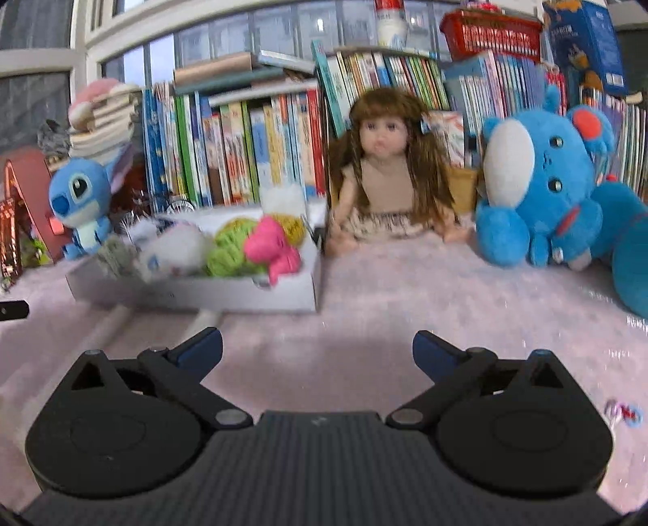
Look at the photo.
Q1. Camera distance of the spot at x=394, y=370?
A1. 0.21 m

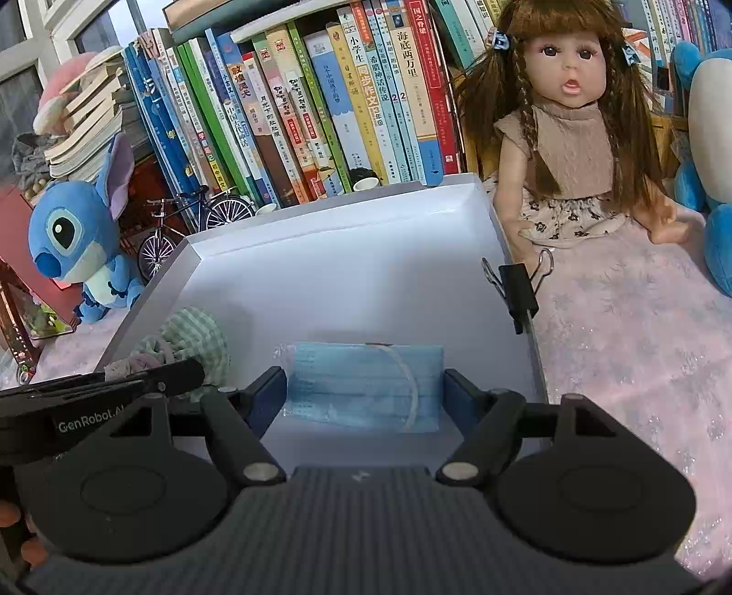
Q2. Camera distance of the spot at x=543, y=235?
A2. 0.25 m

